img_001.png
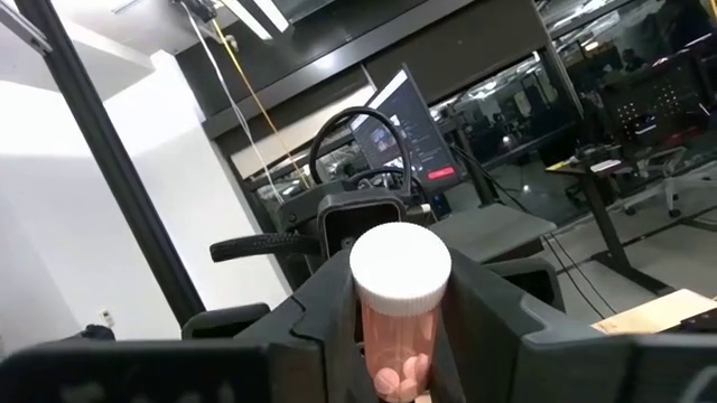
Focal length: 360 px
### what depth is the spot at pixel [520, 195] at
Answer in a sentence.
It's roughly 3.47 meters from the lens.

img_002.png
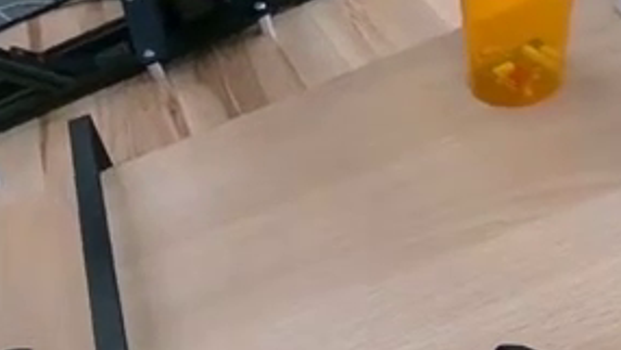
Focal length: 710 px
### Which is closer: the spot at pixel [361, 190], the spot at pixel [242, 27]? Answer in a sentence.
The spot at pixel [361, 190] is nearer the lens.

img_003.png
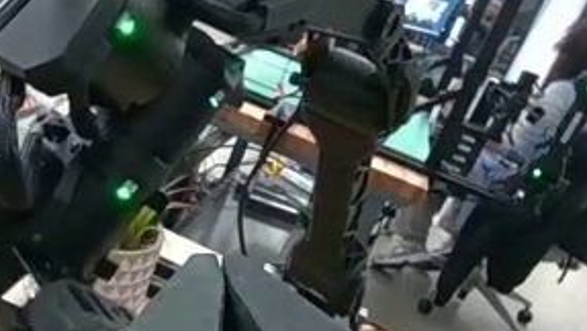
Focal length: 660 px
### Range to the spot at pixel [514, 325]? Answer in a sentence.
The depth is 3.15 meters.

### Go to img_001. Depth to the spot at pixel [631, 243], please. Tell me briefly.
Maybe 2.55 meters.

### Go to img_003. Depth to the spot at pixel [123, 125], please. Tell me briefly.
Looks like 0.26 meters.

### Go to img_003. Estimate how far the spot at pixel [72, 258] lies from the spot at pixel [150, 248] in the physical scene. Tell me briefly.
About 0.40 meters, straight-line.

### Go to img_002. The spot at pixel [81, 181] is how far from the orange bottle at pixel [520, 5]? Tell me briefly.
Roughly 0.18 meters.

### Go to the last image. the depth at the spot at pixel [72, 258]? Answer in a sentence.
Its depth is about 0.26 meters.

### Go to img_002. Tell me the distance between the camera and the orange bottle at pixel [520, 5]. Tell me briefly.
Somewhere near 0.28 meters.

